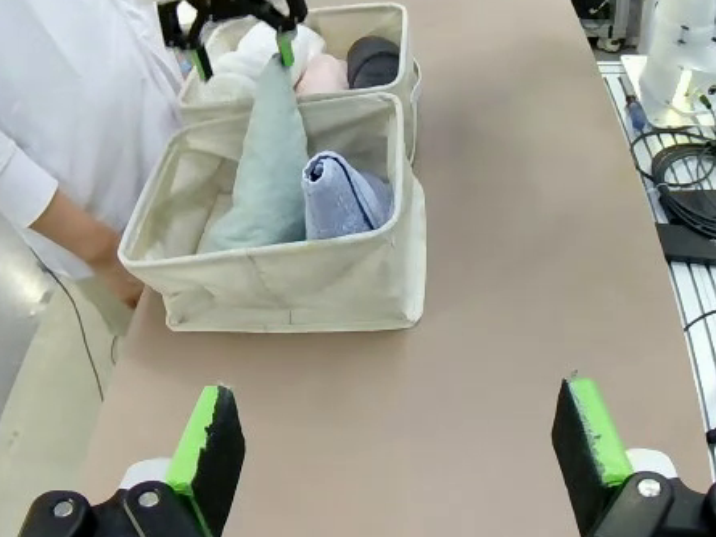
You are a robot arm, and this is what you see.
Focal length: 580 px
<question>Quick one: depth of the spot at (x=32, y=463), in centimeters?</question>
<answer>Around 152 cm.</answer>
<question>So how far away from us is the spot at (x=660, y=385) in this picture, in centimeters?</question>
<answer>Around 49 cm.</answer>
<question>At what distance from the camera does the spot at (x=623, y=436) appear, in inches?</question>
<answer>Around 18 in.</answer>
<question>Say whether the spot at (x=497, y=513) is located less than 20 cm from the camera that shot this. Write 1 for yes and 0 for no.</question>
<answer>0</answer>
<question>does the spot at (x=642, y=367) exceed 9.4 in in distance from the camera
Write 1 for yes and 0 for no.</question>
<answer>1</answer>
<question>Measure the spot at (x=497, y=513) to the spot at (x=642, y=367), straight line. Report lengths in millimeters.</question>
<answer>Around 199 mm.</answer>
